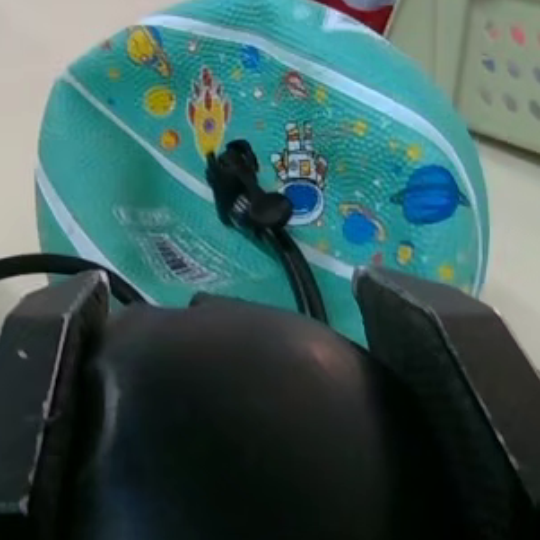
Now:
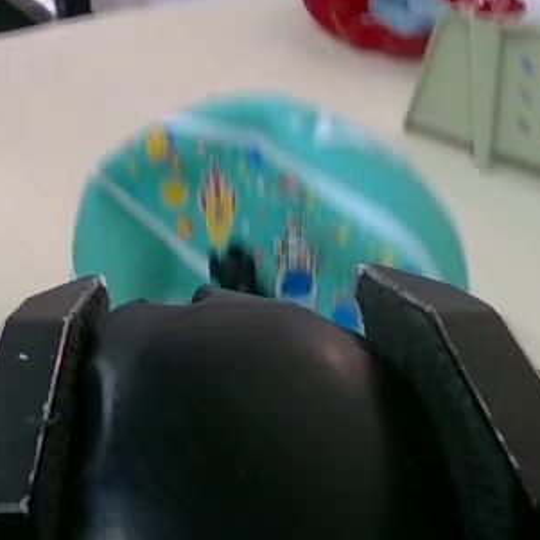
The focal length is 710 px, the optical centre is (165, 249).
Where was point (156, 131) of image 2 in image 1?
[140, 32]
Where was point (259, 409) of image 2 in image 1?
on the gripper
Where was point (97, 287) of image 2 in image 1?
on the gripper
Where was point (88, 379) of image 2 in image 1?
on the gripper
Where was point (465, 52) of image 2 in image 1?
[429, 18]
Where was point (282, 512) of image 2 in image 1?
on the gripper
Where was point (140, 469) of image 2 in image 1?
on the gripper
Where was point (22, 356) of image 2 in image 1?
on the gripper
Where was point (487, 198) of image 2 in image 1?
hidden
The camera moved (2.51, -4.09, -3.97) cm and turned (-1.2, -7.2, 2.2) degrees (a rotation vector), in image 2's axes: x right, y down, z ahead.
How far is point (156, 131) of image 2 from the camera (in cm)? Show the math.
In image 1: (140, 32)
Lens distortion: small
With the camera's turn undone = (140, 32) rotated by (1.2, 7.2, -2.2) degrees = (221, 14)
Parallax in y = 14 − 131 = -117 px
Pixels from centre = 14 − 249 = -235 px
Depth = (focal length × move down − pixels from centre × move ahead) ÷ parallax = (710 × (-4.09) − (-235) × (-3.97)) ÷ (-117) = (-2903.9 − 932.95) ÷ (-117) = -3836.85 ÷ (-117) = 32.8 cm
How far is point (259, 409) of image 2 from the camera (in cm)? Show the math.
In image 1: it moves with the camera, so can't triangulate
Estimated depth ≈ 6.8 cm
